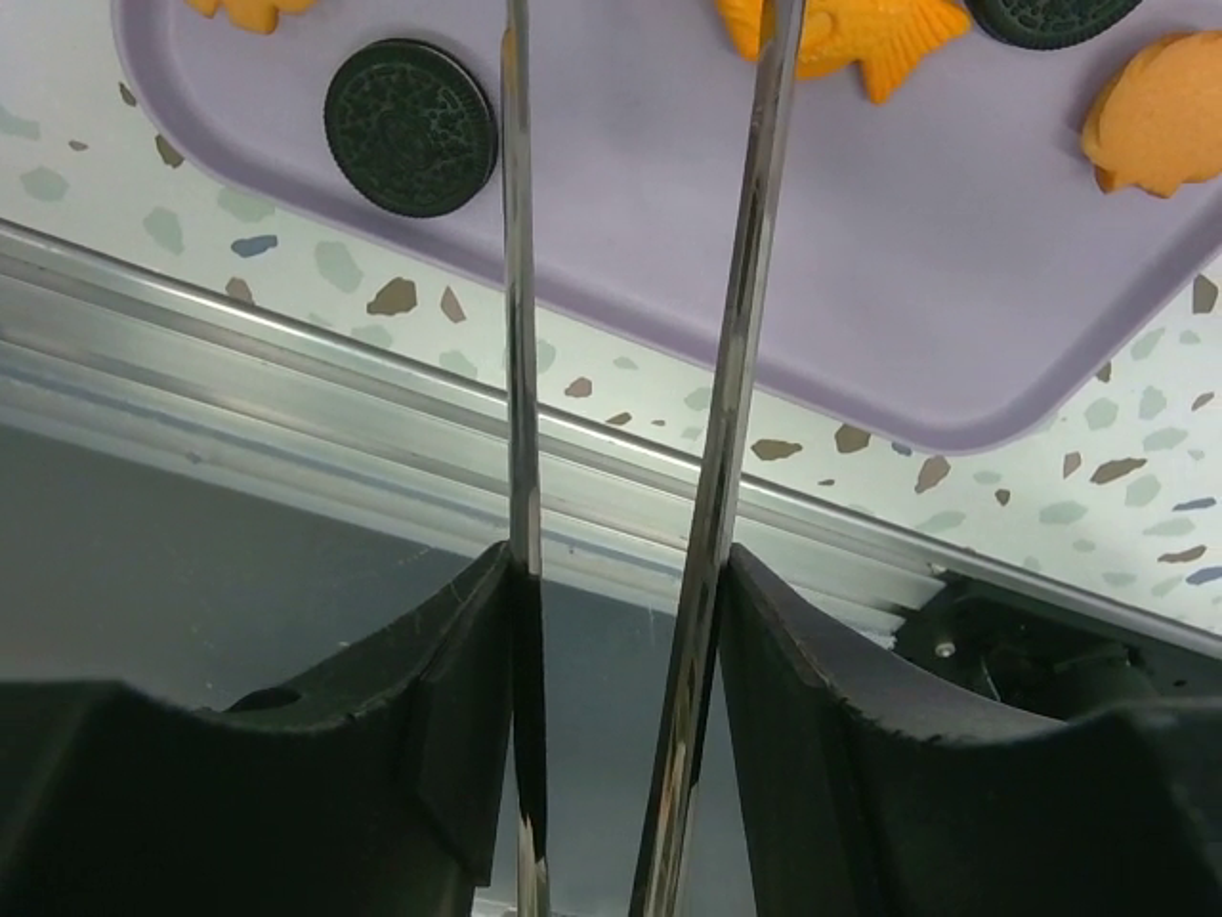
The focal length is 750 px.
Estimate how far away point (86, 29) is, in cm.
20.1
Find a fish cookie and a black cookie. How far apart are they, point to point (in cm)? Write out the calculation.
Fish cookie: pixel (1152, 134), depth ≈ 19.7 cm
Black cookie: pixel (409, 119), depth ≈ 20.1 cm
Gap across the image ≈ 19.8 cm
Depth gap = 20.1 - 19.7 = 0.4 cm
Total distance = √(gap across the image² + depth gap²) = √(19.8² + 0.4²) = 19.8 cm
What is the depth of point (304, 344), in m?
0.27
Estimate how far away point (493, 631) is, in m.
0.12
